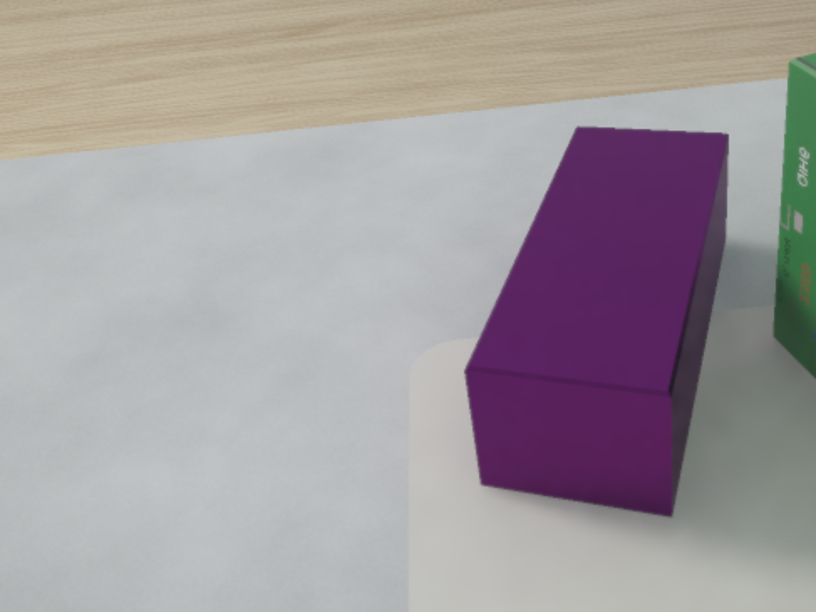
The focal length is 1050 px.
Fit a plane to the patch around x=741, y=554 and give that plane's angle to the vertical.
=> 90 deg
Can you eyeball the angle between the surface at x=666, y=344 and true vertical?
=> 90 deg
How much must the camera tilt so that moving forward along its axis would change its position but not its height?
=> 37 deg
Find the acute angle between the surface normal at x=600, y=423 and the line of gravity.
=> 90 deg
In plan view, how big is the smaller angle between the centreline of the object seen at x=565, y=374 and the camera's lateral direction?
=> 70 deg
